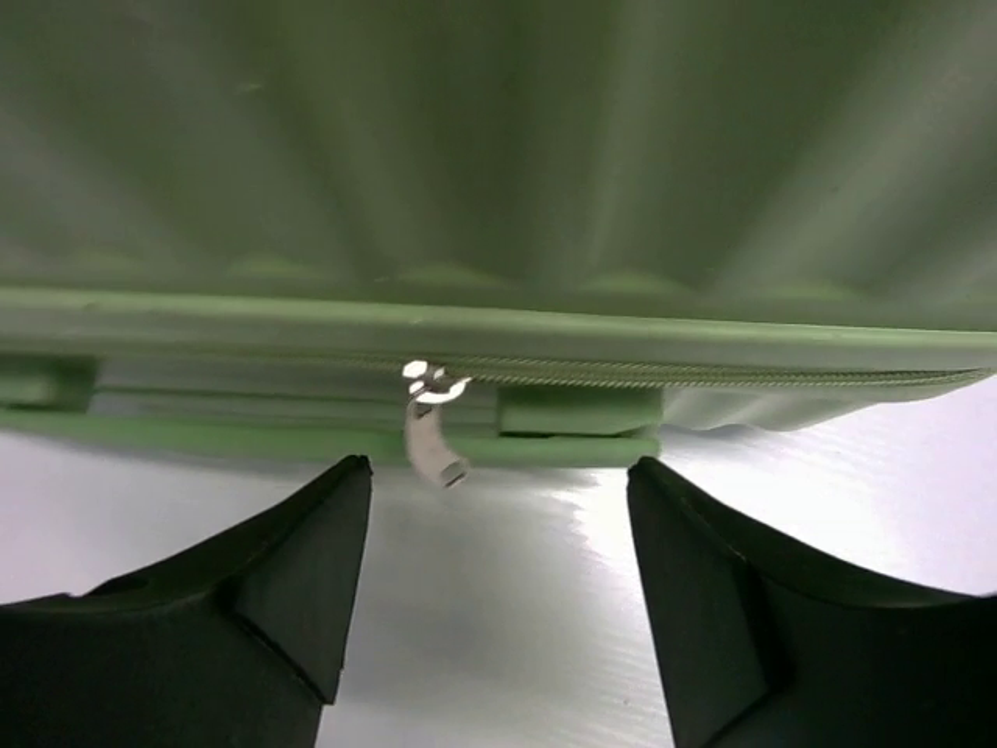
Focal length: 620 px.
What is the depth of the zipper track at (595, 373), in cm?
15.8
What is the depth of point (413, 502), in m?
0.25
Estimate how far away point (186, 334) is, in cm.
14.5
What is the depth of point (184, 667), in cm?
6.2
